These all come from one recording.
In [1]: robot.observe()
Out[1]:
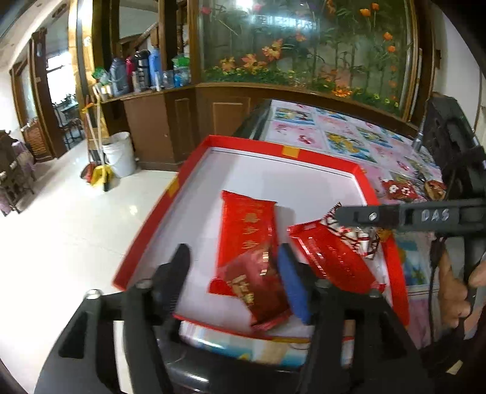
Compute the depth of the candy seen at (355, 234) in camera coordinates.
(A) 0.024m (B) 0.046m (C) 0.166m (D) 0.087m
C
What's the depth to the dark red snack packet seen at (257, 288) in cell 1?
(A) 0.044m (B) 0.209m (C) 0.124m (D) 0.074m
C
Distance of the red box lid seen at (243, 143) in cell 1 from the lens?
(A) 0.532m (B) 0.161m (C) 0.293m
C
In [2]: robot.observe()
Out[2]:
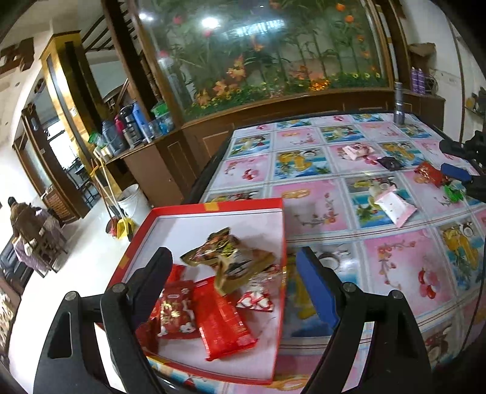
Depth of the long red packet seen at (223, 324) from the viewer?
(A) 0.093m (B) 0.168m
B
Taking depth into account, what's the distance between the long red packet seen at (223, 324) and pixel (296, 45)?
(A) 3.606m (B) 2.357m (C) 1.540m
C
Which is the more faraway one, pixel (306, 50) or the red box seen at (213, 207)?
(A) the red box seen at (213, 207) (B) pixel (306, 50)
B
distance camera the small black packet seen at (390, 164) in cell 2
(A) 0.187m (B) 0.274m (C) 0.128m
B
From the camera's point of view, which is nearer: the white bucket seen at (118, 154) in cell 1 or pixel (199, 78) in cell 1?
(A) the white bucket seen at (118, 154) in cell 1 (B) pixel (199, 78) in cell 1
B
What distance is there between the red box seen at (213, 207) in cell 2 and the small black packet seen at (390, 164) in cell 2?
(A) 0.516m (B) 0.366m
B
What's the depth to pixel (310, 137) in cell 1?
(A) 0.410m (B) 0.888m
A
